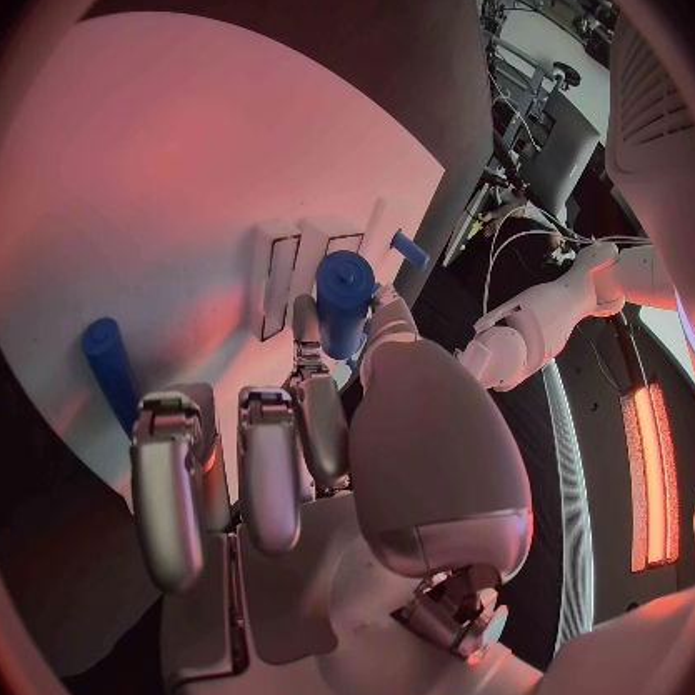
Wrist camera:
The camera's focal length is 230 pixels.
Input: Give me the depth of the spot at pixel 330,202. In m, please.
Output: 0.13 m.
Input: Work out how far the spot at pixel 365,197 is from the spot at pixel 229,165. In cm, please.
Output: 11 cm.
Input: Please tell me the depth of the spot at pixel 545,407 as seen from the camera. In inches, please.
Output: 75 in.
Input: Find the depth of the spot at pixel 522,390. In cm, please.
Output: 183 cm.
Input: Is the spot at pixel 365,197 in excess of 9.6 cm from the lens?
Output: Yes.
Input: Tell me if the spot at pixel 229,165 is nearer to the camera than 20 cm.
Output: Yes.
